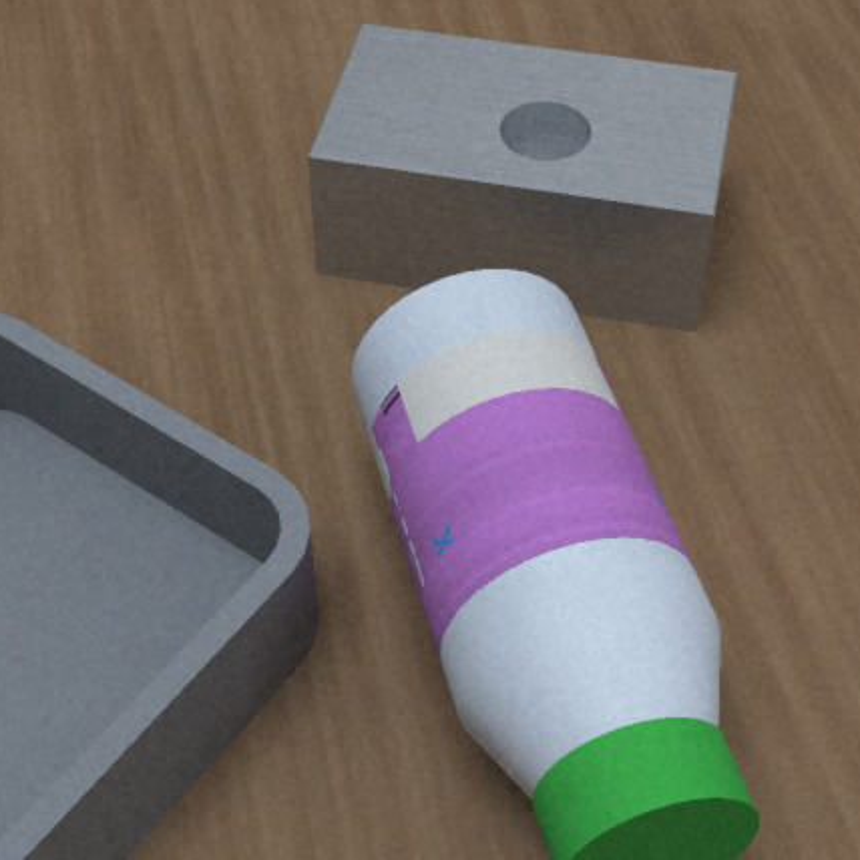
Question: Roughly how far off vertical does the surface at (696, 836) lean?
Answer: Approximately 0°

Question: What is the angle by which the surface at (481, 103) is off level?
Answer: Approximately 0°

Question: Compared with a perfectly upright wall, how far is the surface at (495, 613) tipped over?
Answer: Approximately 47°

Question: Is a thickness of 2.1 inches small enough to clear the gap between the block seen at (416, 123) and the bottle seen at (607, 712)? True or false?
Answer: False

